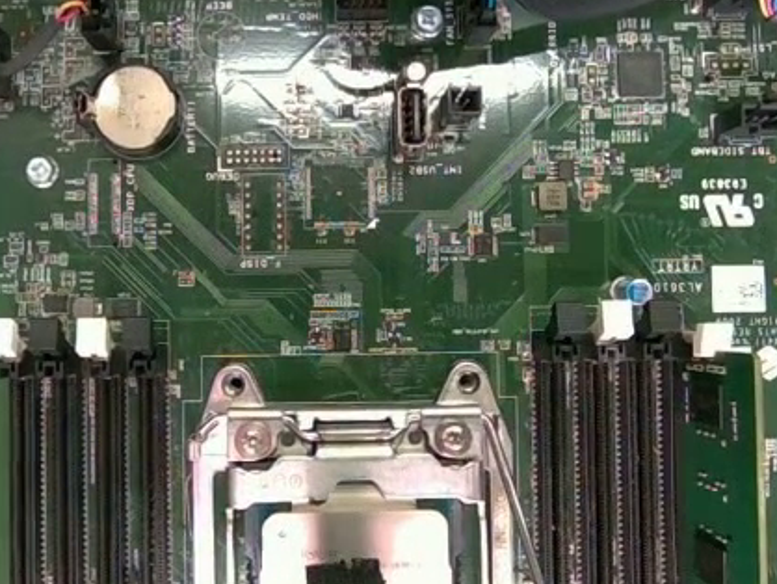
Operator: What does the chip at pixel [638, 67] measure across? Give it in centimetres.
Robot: 1.2cm
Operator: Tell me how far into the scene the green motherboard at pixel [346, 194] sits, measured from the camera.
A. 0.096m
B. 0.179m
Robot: B.
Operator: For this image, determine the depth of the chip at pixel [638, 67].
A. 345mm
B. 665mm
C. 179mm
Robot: C.
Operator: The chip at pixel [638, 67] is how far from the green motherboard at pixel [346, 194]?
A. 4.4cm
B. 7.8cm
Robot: B.
